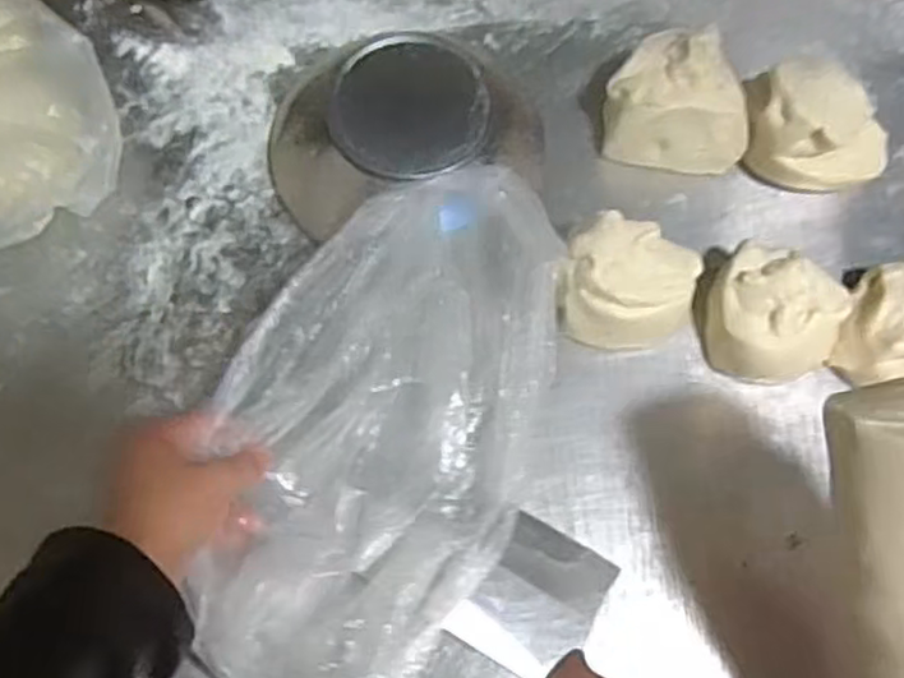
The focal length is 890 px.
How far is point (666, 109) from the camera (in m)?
0.587
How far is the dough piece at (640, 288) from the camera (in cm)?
57.9
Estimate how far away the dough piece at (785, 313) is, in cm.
57.3
